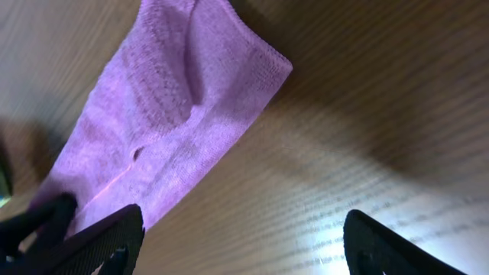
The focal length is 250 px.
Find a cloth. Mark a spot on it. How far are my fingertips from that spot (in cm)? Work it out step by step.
Where the fingertips would meet: pixel (241, 227), depth ~ 9.5 cm
Cloth: pixel (194, 76), depth ~ 15.5 cm
Ahead = object depth - fingertip depth = 15.5 - 9.5 = 6.0 cm
Right of the fingertips ~ -3.0 cm
Down from the fingertips ~ -7.3 cm
Total distance = sqrt(ahead**2 + right**2 + down**2) = sqrt(6.0**2 + (-3.0)**2 + (-7.3)**2) = 9.9 cm
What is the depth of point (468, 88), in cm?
10.2
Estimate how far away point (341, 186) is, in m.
0.131
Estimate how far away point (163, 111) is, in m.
0.139
